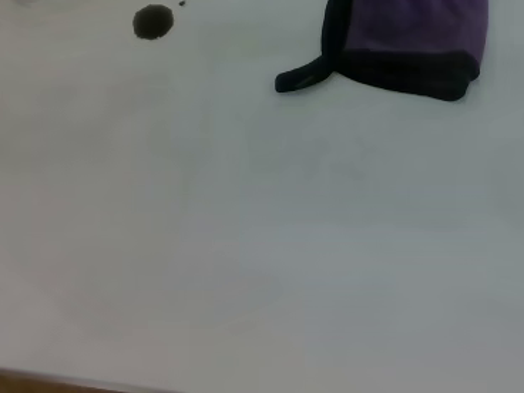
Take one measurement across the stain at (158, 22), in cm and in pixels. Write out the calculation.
Real size: about 2.6 cm
Endpoints: (133, 22), (173, 22)
Size in the image = 173 - 133 = 40 px
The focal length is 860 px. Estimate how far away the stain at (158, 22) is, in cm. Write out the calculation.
Depth = focal length * real size / size in the image = 860 * 2.6 / 40 = 55.9 cm
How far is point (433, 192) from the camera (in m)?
0.507
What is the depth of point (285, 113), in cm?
53.6
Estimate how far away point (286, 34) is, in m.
0.565
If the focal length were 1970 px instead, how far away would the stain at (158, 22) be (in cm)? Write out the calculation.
Depth = focal length * real size / size in the image = 1970 * 2.6 / 40 = 128.1 cm
